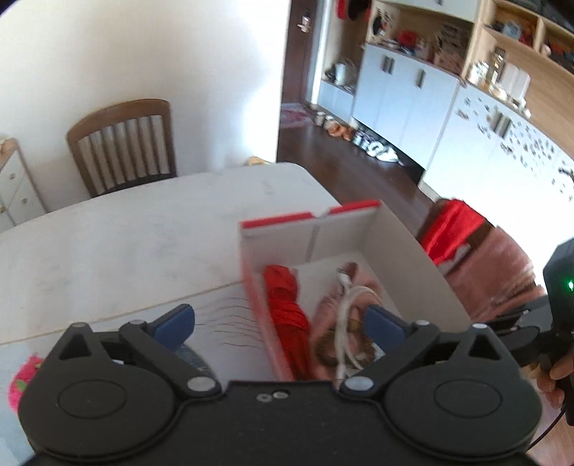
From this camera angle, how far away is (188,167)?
1.201 meters

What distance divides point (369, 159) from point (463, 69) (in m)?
1.133

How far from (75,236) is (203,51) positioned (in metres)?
0.882

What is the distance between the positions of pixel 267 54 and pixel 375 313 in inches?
47.57

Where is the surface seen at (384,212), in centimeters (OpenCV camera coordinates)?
(14.2, -4.6, 35.2)

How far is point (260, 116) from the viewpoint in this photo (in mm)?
1179

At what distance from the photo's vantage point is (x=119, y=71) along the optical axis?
0.721 metres

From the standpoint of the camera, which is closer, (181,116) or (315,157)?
(181,116)

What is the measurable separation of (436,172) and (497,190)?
51.8 cm

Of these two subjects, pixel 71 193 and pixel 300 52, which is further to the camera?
pixel 300 52

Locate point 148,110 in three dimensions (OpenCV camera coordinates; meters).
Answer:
(-0.508, -0.514, 0.824)

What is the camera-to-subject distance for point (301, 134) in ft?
7.536

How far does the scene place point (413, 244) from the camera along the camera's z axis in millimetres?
312

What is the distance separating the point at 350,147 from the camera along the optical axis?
221.7cm

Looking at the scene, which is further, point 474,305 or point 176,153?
point 176,153

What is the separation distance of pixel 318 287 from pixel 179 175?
42.23 inches

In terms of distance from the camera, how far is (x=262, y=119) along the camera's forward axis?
1.194m

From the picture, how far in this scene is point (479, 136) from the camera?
1248 mm

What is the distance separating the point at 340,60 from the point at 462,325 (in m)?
2.966

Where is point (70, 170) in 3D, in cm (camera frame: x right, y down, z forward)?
(-95.2, -33.7, 88.3)

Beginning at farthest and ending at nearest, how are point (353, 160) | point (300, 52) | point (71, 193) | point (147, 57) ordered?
point (300, 52) > point (353, 160) > point (71, 193) > point (147, 57)

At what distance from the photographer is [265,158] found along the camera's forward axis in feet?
4.513

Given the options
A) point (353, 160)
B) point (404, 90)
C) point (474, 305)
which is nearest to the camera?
point (474, 305)
